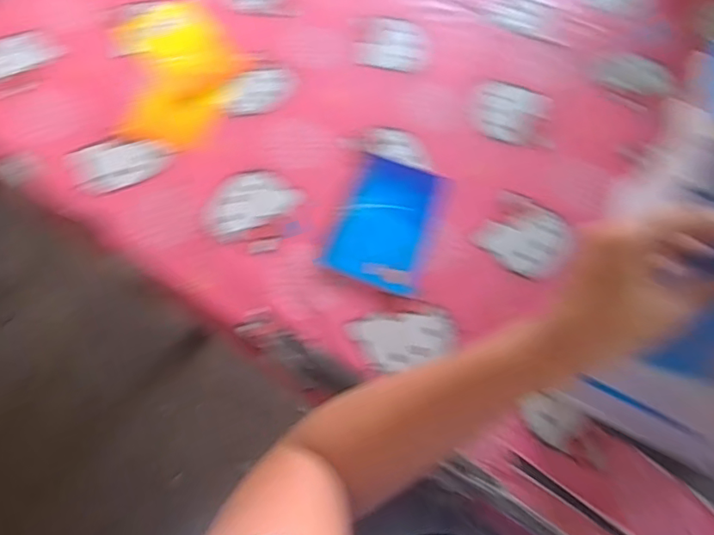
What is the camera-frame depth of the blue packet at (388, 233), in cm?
50.6
